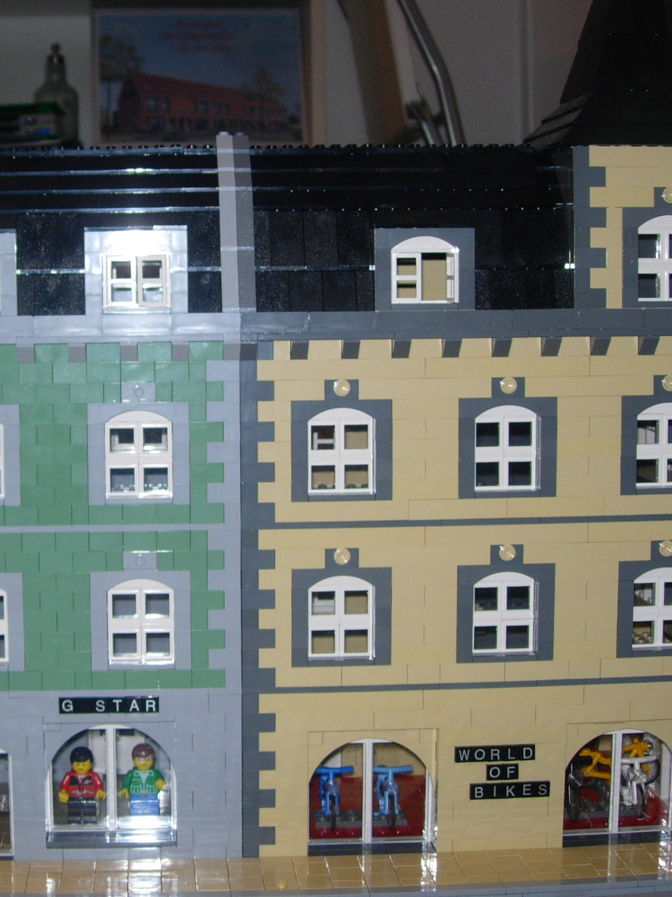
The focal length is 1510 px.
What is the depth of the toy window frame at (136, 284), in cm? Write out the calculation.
Edges: (103, 282), (169, 282)
Real size ≈ 3.1 cm
Size in the image = 169 - 103 = 66 px
Distance = focal length * real size / size in the image = 1510 * 3.1 / 66 = 70.9 cm
